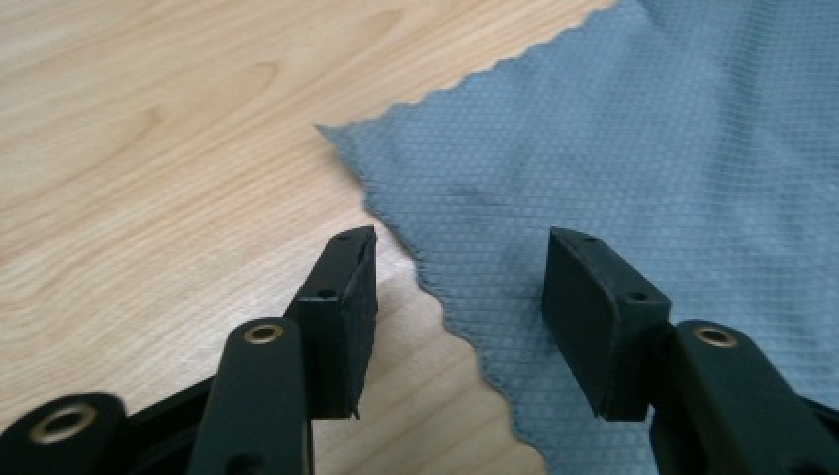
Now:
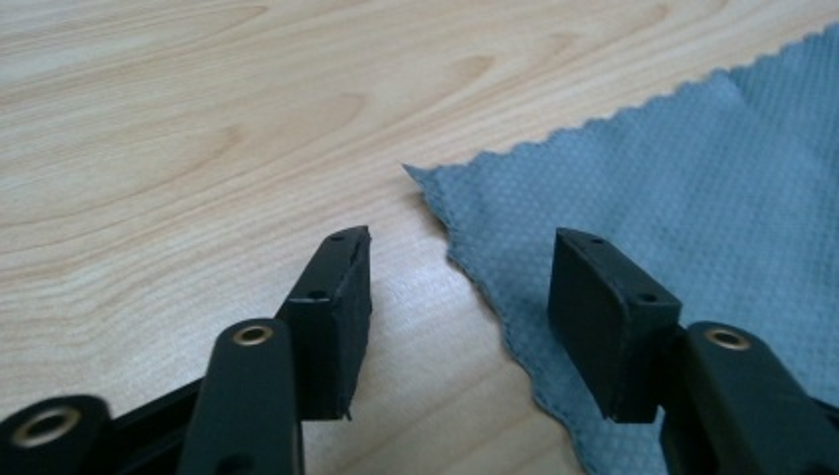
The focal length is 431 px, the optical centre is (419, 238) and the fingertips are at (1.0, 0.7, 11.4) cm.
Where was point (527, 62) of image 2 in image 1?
[435, 10]
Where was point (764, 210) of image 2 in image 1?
[669, 126]
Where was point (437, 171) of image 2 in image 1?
[350, 127]
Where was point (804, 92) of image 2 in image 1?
[709, 5]
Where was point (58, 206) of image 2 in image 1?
out of view
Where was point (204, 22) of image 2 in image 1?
[118, 9]
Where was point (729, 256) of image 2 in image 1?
[633, 174]
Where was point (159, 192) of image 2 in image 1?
[87, 179]
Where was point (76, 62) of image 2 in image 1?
out of view
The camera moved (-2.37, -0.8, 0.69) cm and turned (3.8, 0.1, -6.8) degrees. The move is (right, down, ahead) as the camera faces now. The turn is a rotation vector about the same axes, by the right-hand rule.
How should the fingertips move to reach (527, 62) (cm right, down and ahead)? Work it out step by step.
Match in image 1: (435, 10)
Lens distortion: small
Corrected for the turn = (435, 10) rotated by (-3.8, -0.1, 6.8) degrees = (458, 49)
Disparity in x = 458 − 527 = -69 px
Pixels from centre = 458 − 419 = 39 px
Depth = (focal length × move right − pixels from centre × move ahead) ÷ disparity = (431 × (-2.37) − 39 × 0.69) ÷ (-69) = (-1021.47 − 26.91) ÷ (-69) = -1048.38 ÷ (-69) = 15.2 cm
Right of the camera = (x − centre x) × depth ÷ focal length = (527 − 419) × 15.2 ÷ 431 = 3.8 cm
Down from the camera = (y − centre y) × depth ÷ focal length = (62 − 238) × 15.2 ÷ 431 = -6.2 cm
From the fingertips = (right, down, depth) − fingertips = (3.8, -6.2, 15.2) − (1.0, 0.7, 11.4) = (2.8, -6.9, 3.8) cm
If I closed now, would that point be between the fingertips? no
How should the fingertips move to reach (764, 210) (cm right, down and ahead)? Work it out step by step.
Match in image 1: (669, 126)
Lens distortion: small
Corrected for the turn = (669, 126) rotated by (-3.8, -0.1, 6.8) degrees = (675, 186)
Disparity in x = 675 − 764 = -89 px
Pixels from centre = 675 − 419 = 256 px
Depth = (focal length × move right − pixels from centre × move ahead) ÷ disparity = (431 × (-2.37) − 256 × 0.69) ÷ (-89) = (-1021.47 − 176.64) ÷ (-89) = -1198.11 ÷ (-89) = 13.5 cm
Right of the camera = (x − centre x) × depth ÷ focal length = (764 − 419) × 13.5 ÷ 431 = 10.8 cm
Down from the camera = (y − centre y) × depth ÷ focal length = (210 − 238) × 13.5 ÷ 431 = -0.9 cm
From the fingertips = (right, down, depth) − fingertips = (10.8, -0.9, 13.5) − (1.0, 0.7, 11.4) = (9.8, -1.6, 2.1) cm
If I closed now, would that point be between the fingertips? no
